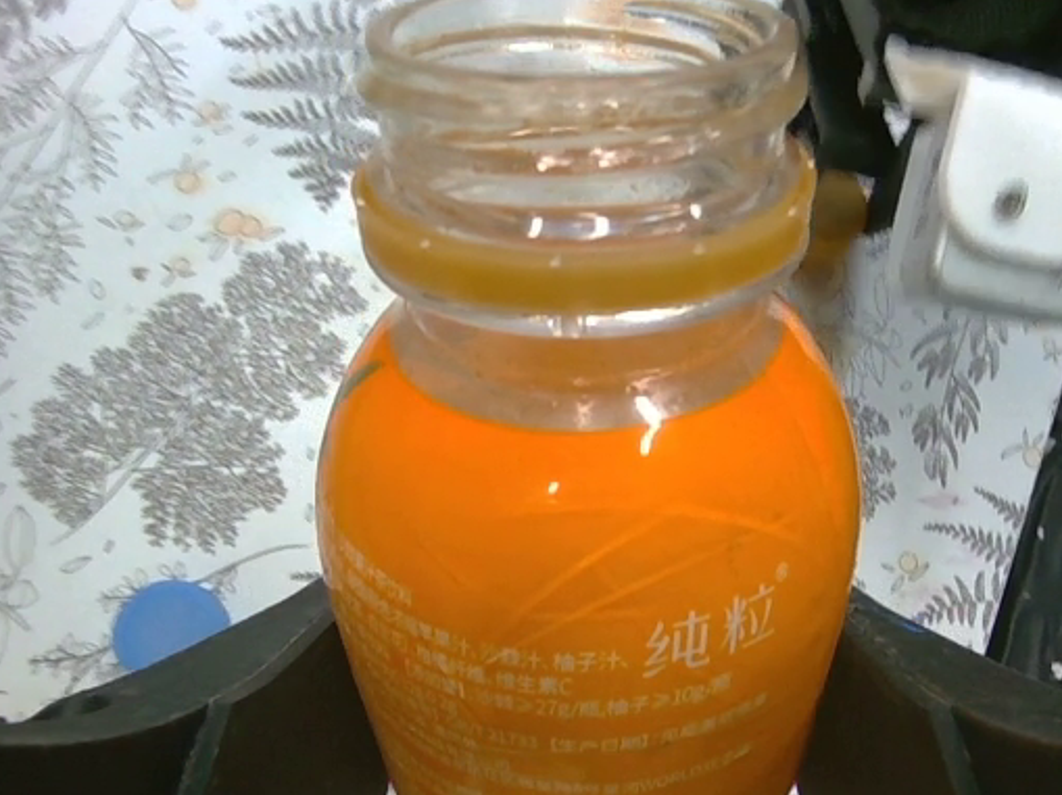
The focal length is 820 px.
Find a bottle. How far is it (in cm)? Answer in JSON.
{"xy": [589, 499], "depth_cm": 6.9}
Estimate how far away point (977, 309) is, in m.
0.177
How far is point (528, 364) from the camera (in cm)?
6.8
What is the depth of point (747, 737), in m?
0.088
